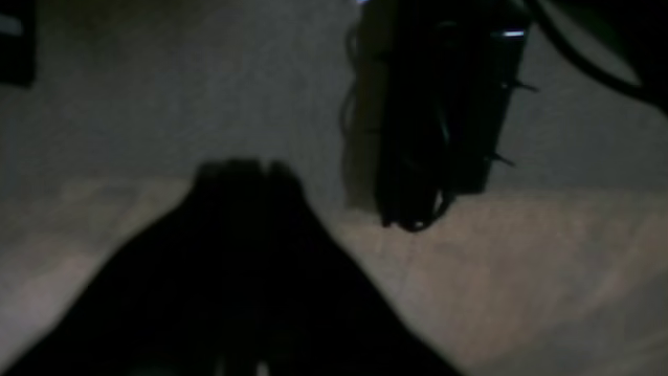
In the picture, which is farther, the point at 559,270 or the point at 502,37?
the point at 559,270

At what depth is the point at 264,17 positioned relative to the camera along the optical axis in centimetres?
63.6

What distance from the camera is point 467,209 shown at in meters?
0.81

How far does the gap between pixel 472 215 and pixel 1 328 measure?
2.553 ft

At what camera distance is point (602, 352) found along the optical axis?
984mm

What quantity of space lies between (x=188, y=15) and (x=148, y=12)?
4.6 centimetres

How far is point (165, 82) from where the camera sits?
0.67 m

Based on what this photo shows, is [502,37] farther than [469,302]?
No

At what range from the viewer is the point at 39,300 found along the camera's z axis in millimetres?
847

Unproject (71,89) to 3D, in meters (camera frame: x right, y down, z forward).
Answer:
(-0.318, -0.121, 0.658)

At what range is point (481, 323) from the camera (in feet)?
3.05

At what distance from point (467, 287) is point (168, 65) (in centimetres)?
53.8

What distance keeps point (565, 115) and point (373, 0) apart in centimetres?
27.7

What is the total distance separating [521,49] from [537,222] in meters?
0.31

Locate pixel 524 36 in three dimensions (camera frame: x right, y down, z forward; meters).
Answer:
(0.174, -0.141, 0.589)

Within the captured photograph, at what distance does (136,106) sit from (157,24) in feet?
0.35

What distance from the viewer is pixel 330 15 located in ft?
2.11

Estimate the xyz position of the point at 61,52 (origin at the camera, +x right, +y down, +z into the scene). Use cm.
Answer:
(-31.8, -15.9, 63.4)

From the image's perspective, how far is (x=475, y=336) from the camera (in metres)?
0.94

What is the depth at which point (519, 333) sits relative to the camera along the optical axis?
0.95 metres
